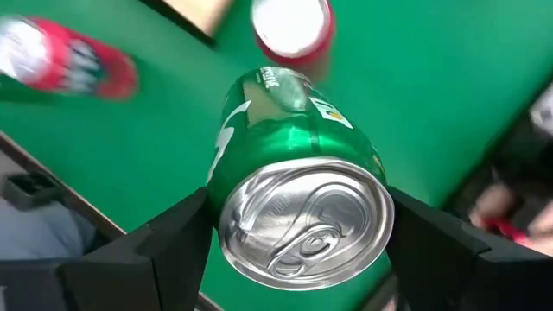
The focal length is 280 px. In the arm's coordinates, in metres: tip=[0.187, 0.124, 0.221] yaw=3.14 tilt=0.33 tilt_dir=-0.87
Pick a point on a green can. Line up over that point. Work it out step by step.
Green can: pixel (294, 148)
Going straight down, the gripper lands at: (301, 203)
Gap right in the picture ≈ 0.001 m
Gap up in the picture ≈ 0.023 m
Picture right, in the arm's axes = (cos(yaw), sin(yaw)) = (cos(3.14), sin(3.14)) = (-1.000, 0.002)
Picture up, in the arm's axes = (-sin(yaw), cos(yaw)) = (-0.002, -1.000)
Move = gap right · picture right + gap up · picture up = 0.001 · (-1.000, 0.002) + 0.023 · (-0.002, -1.000) = (-0.001, -0.023) m
Target = tip + move = (0.187, 0.124) + (-0.001, -0.023) = (0.186, 0.101) m
Distance to move = √((-0.001)² + (-0.023)²) = 0.023 m
Lined up before the move (within 0.02 m)? 0.023 ≥ 0.02, so no
